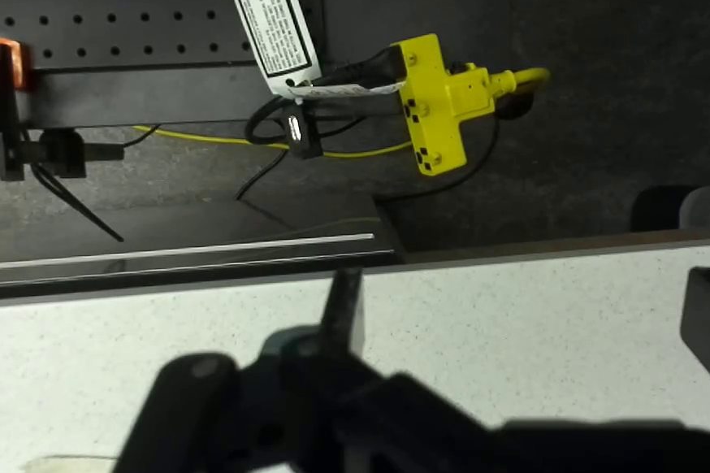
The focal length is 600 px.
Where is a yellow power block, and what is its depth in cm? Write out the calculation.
Position in the image: (444, 97)
Edge pixels: (403, 112), (518, 82)
Apparent size = sqrt((518 - 403)^2 + (112 - 82)^2) = 119 px
Real size ≈ 10.4 cm
Depth = focal length * real size / apparent size = 600 * 10.4 / 119 = 52.4 cm
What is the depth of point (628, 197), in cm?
139.4
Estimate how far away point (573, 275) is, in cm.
48.0
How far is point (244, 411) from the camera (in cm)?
10.9
